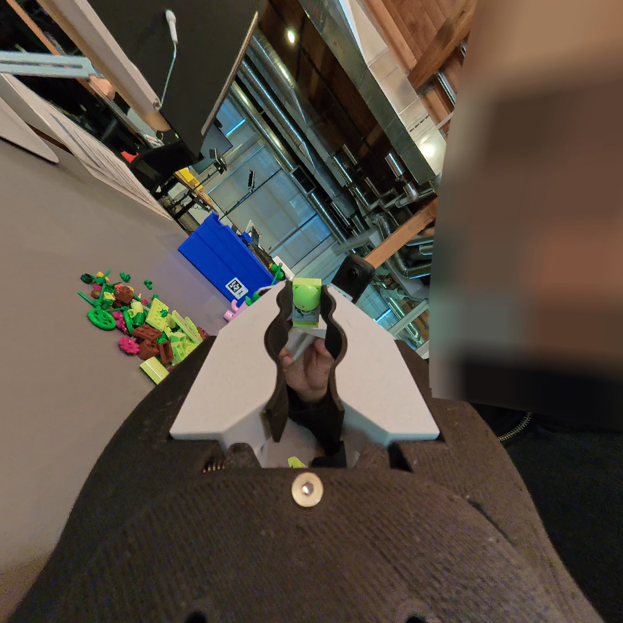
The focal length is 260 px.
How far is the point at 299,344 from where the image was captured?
0.267 meters

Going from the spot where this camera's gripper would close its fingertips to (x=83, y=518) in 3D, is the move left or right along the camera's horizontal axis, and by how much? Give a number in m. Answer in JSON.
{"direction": "left", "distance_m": 0.043}

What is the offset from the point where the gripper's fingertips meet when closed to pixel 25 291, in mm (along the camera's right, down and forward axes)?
(-169, 3, 2)

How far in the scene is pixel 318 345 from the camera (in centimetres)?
30.7

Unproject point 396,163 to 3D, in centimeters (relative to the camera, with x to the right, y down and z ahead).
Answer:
(95.9, -167.8, 295.4)

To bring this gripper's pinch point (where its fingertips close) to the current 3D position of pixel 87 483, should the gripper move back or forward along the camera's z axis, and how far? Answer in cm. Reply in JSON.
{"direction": "back", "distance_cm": 9.7}

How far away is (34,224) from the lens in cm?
20.5

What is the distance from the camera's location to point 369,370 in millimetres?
82

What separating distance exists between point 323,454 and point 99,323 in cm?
32.1

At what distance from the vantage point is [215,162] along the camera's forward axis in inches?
136.27

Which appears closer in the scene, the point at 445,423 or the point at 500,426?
the point at 445,423

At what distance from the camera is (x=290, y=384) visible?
34.6 cm

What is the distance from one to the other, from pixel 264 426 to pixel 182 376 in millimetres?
30

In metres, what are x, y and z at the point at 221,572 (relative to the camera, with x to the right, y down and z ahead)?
(-0.014, 0.040, 0.041)

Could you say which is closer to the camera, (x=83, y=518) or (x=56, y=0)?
(x=83, y=518)

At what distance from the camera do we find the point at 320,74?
375.2 cm

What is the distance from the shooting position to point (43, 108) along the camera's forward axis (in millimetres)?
433

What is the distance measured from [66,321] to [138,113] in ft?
0.984

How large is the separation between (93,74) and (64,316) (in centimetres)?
29.7

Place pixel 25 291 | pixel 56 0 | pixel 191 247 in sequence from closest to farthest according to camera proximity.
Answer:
pixel 25 291 → pixel 56 0 → pixel 191 247

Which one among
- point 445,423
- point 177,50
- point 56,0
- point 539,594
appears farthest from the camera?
point 177,50

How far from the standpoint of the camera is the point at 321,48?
340.7 cm

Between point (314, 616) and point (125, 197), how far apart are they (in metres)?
0.601

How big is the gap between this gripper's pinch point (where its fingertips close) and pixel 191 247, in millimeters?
449

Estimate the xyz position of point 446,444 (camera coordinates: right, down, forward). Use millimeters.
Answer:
(32, 31, 62)

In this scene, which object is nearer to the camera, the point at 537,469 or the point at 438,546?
the point at 438,546

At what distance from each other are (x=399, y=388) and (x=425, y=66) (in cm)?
339.9
